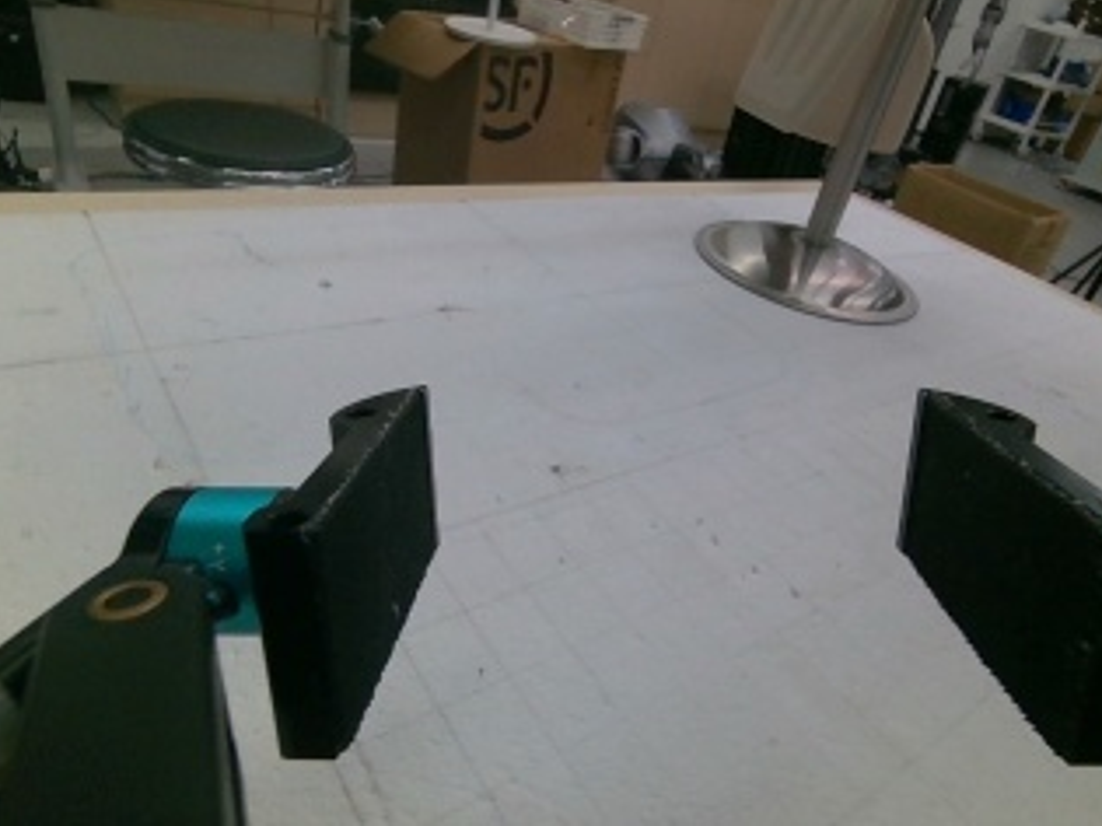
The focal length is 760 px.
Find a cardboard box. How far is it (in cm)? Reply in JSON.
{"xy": [502, 110], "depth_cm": 176.3}
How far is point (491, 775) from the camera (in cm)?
17.1
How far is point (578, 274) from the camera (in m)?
0.415
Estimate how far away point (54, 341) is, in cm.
26.8
